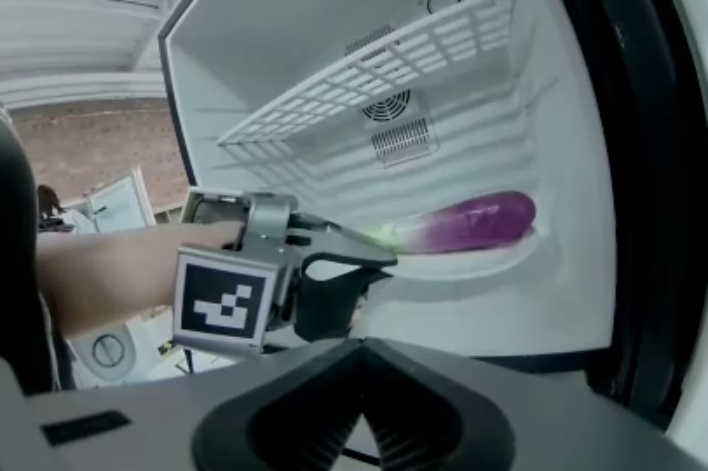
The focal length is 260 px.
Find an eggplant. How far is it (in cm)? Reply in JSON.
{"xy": [471, 217], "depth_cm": 23.2}
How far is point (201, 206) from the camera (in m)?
0.205
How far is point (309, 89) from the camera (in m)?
0.241
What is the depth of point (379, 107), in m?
0.371
